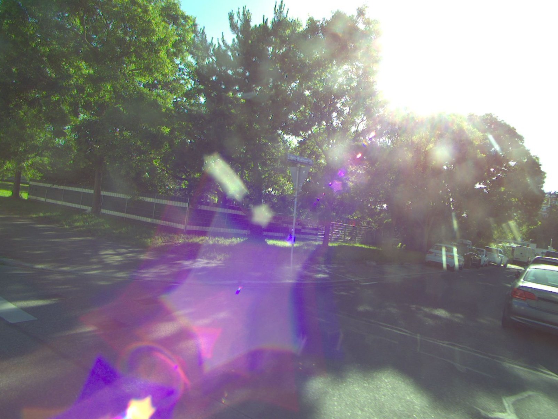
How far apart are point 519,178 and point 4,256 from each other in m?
42.2

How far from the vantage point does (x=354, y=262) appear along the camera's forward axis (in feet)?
47.7

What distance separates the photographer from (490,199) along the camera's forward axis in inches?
1286

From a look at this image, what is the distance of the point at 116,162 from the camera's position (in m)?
13.2

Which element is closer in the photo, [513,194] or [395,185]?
[395,185]

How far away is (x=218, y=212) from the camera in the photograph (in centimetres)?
1791

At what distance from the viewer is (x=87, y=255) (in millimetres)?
8425

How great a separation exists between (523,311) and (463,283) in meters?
8.71

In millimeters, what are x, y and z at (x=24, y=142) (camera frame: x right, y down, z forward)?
(-11587, -2906, 16636)

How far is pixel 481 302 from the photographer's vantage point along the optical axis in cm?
954

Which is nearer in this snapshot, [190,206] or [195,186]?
[195,186]

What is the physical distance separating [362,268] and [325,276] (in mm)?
3600

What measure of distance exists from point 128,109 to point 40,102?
5089 millimetres

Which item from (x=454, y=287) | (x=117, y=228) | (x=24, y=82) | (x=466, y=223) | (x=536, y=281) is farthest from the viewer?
(x=466, y=223)

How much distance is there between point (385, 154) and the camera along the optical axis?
15032mm

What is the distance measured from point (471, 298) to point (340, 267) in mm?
4346

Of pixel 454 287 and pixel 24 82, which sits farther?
pixel 24 82

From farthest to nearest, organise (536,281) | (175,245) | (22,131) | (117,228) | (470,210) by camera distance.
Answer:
(470,210)
(22,131)
(117,228)
(175,245)
(536,281)

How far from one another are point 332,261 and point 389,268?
3.92 m

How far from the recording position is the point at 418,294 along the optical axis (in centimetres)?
975

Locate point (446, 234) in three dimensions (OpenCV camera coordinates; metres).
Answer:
(16.83, 2.39, 33.31)

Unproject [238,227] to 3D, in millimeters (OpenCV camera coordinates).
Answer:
(-2200, 964, 19241)

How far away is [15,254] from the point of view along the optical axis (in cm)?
756
